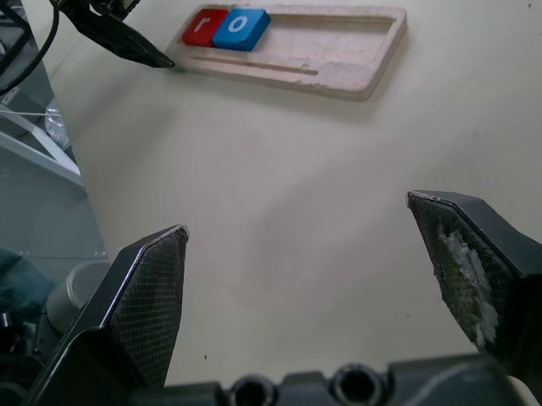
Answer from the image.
The surface at <132, 172> has a depth from the camera of 8.4 in.
From the look of it, the surface at <481, 310> is 2.7 in from the camera.
The depth of the surface at <80, 289> is 15.1 in.
Of the two, the surface at <122, 15> and the surface at <227, 238>, the farther is the surface at <122, 15>.
Of the two, the surface at <303, 241> and the surface at <116, 282>, the one nearest the camera is the surface at <116, 282>.
The Euclidean distance from the surface at <132, 172> to the surface at <116, 282> measures 6.3 in.
